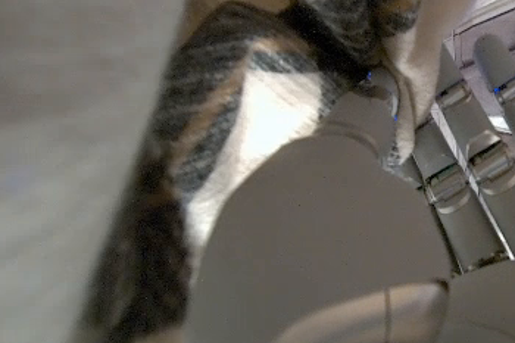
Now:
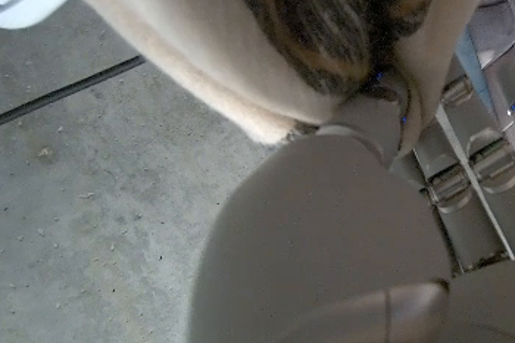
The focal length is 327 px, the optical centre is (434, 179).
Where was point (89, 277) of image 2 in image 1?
out of view
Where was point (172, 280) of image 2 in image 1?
out of view
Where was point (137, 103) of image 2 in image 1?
out of view
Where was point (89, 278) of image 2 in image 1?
out of view
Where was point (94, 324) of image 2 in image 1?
out of view
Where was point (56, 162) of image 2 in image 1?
out of view
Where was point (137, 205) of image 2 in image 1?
out of view
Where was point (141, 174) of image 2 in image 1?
out of view
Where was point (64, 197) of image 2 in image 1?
out of view
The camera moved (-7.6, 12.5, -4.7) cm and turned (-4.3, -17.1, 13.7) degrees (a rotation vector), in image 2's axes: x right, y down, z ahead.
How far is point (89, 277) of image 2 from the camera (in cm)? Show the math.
Match in image 1: out of view, so can't triangulate
Depth by eye ≈ 58.6 cm
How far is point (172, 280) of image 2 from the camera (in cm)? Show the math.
Match in image 1: out of view, so can't triangulate
Depth by eye ≈ 63.6 cm
